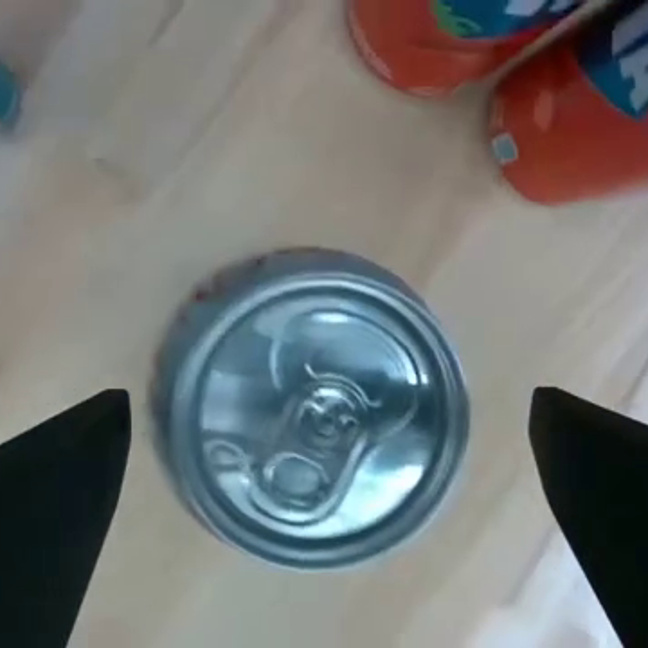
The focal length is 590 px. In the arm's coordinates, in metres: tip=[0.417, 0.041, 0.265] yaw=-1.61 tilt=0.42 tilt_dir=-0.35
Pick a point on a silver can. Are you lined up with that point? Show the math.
Silver can: pixel (314, 432)
Spot straight below the gripper: (289, 388)
Error right in the image ≈ 0.009 m
Error up in the image ≈ -0.014 m
Image right, in the arm's axes = (cos(yaw), sin(yaw)) = (cos(-1.61), sin(-1.61)) = (-0.039, -0.999)
Image up, in the arm's axes = (-sin(yaw), cos(yaw)) = (0.999, -0.039)
Move = error right * image right + error up * image up = 0.009 * (-0.039, -0.999) + (-0.014) * (0.999, -0.039) = (-0.014, -0.008) m
New position = tip + move = (0.417, 0.041) + (-0.014, -0.008) = (0.403, 0.033) m
Length of the move = sqrt((-0.014)^2 + (-0.008)^2) = 0.016 m
Lined up (within 0.02 m)? 0.016 < 0.02, so yes
